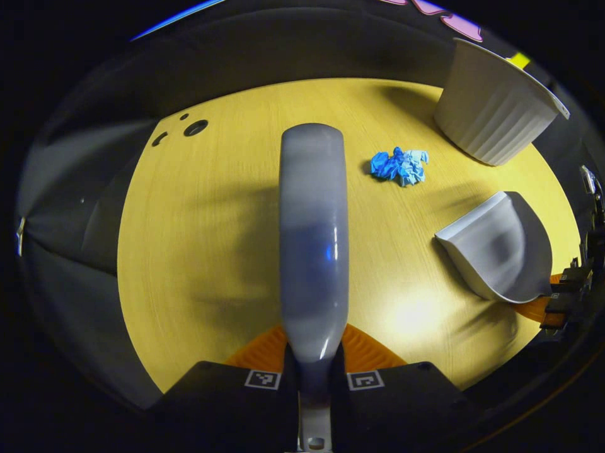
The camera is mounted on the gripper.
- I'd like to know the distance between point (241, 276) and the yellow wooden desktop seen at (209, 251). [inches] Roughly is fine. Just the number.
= 2
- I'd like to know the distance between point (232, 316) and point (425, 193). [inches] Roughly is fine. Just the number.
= 11
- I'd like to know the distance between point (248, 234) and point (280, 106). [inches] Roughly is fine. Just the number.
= 11
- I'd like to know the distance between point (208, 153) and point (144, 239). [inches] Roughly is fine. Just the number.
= 7
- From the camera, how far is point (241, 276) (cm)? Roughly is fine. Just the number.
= 20
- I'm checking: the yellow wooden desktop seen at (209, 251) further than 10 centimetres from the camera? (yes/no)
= yes
